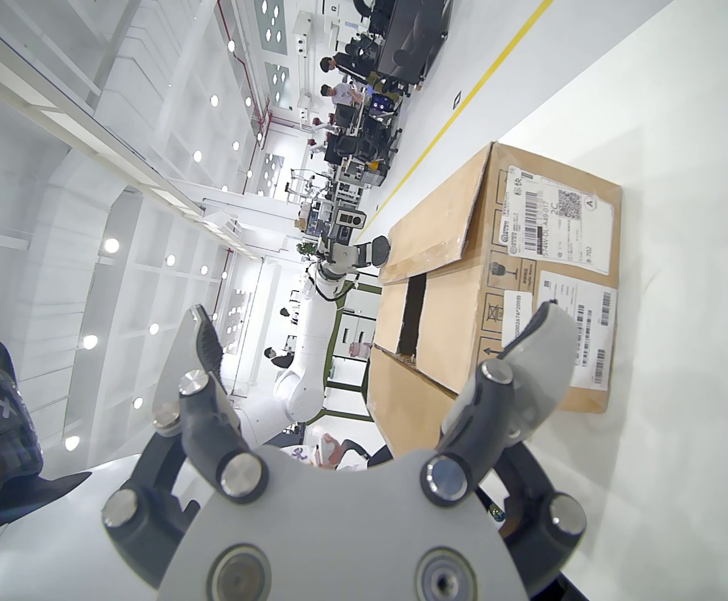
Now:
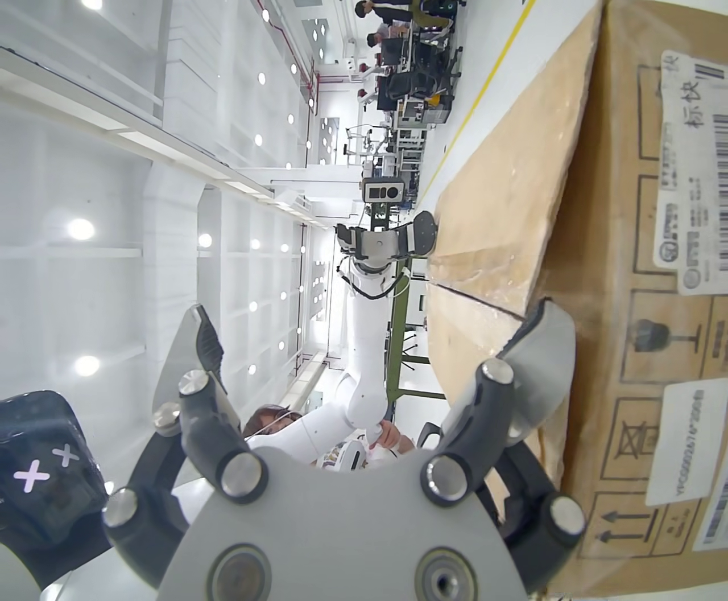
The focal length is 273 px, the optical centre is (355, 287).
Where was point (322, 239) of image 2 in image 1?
[247, 268]
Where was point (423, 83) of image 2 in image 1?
[366, 149]
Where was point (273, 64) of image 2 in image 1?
[228, 91]
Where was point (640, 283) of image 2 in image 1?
[493, 248]
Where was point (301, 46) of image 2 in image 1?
[260, 84]
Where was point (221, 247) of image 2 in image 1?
[128, 257]
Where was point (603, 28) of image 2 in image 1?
[490, 153]
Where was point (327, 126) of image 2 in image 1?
[271, 161]
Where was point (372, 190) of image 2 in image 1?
[342, 215]
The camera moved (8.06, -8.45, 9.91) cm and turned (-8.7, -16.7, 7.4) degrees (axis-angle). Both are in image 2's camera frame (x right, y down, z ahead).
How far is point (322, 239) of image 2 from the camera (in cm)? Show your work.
Same point in image 1: (247, 268)
Lens distortion: small
With the camera's turn undone = (247, 268) rotated by (8.7, 16.7, -7.4) degrees = (326, 237)
Shift in x = 326 - 322 = 4 px, too small to triangulate
Depth ≈ 762.7 cm
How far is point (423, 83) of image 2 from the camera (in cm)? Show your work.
Same point in image 1: (366, 149)
Lens distortion: too large to triangulate
Depth ≈ 368.8 cm
